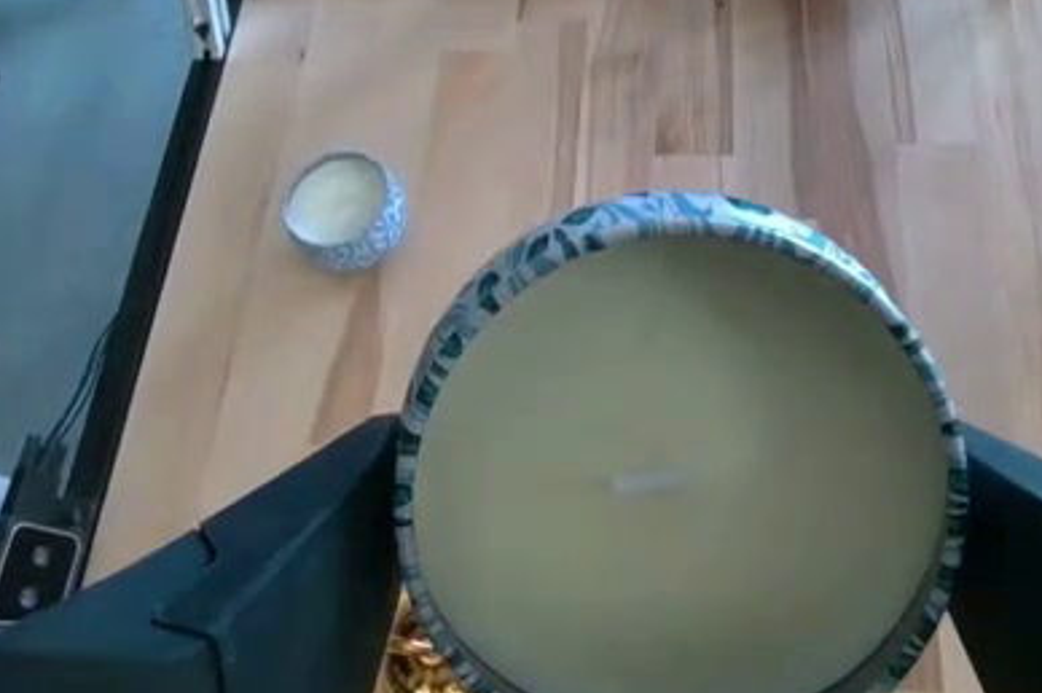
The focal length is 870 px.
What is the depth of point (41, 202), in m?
1.569
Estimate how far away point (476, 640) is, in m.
0.096
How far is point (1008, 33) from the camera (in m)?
0.506
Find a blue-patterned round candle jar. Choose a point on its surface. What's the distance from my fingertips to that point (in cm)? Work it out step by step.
Where the fingertips would meet: at (681, 450), depth ≈ 10.9 cm
Blue-patterned round candle jar: at (683, 460), depth ≈ 9.4 cm
Ahead = object depth - fingertip depth = 9.4 - 10.9 = -1.5 cm
Right of the fingertips ≈ -0.1 cm
Down from the fingertips ≈ -0.1 cm
Distance = √(ahead² + right² + down²) = √((-1.5)² + (-0.1)² + (-0.1)²) = 1.5 cm
